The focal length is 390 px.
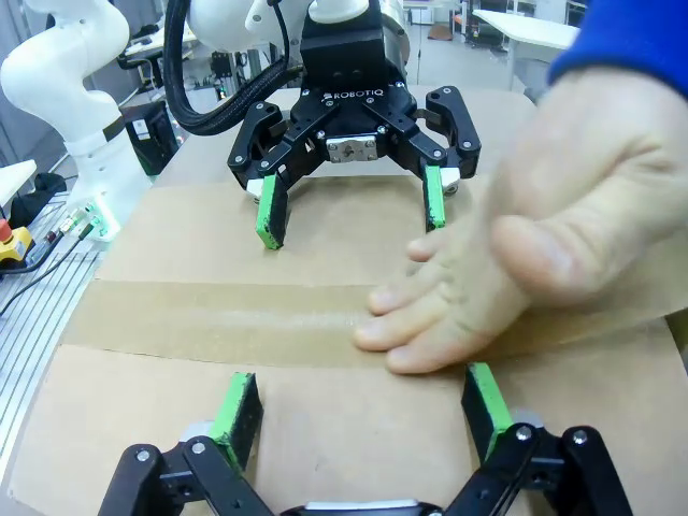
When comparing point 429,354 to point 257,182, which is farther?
point 257,182

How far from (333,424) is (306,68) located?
196 mm

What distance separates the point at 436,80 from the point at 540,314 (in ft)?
11.251

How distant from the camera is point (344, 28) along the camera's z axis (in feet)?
0.647

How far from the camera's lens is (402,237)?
219 millimetres

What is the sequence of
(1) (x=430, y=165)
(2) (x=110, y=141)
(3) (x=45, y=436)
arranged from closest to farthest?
(3) (x=45, y=436)
(1) (x=430, y=165)
(2) (x=110, y=141)

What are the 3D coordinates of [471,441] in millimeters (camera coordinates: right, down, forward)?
(46, 63, 126)

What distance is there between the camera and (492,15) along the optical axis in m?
1.355

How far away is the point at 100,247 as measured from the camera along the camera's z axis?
1.963ft

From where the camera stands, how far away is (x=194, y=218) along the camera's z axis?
0.241 metres

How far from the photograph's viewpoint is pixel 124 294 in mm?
198

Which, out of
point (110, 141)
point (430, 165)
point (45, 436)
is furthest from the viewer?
point (110, 141)

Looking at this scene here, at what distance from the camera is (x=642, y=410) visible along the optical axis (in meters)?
0.121

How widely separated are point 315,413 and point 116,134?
59.6cm

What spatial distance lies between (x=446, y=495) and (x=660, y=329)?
0.152 m

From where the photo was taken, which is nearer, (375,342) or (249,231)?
(375,342)

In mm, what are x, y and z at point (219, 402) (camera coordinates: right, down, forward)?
(-49, 53, 142)

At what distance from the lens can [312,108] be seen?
8.96 inches

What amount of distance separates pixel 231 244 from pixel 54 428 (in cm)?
14.2

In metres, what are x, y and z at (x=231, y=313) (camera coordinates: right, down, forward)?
(-0.054, 0.022, 0.181)

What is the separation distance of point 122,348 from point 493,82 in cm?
366.6

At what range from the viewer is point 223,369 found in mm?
154
